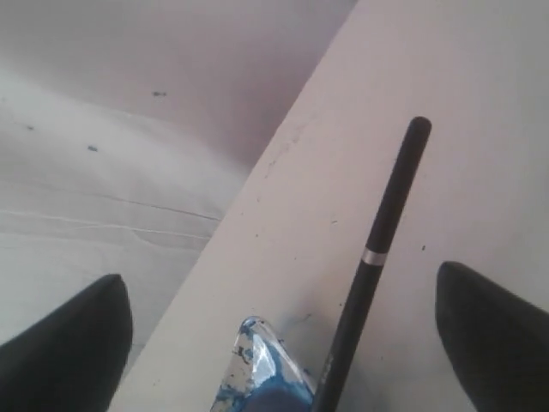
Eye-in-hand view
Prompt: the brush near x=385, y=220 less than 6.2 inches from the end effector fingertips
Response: yes

